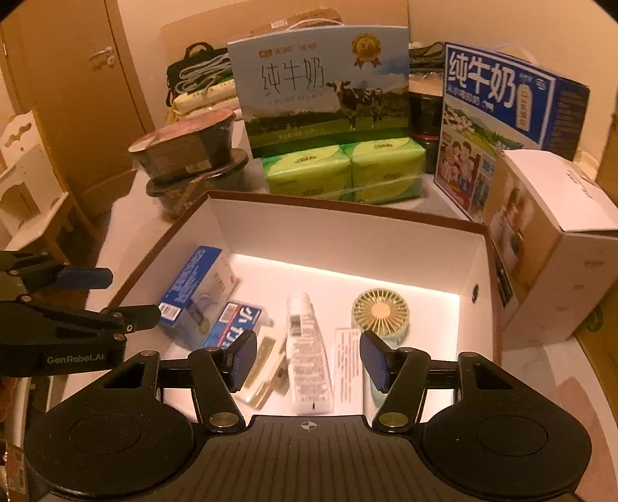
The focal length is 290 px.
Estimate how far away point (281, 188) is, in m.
0.419
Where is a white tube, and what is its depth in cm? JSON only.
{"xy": [309, 348], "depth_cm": 29.8}
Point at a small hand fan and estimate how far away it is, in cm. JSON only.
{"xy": [382, 309], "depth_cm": 29.8}
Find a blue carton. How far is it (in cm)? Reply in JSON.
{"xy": [193, 289], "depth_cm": 30.9}
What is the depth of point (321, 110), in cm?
40.2
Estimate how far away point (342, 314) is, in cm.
34.2
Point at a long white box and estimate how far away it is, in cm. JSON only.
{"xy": [348, 362], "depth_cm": 26.0}
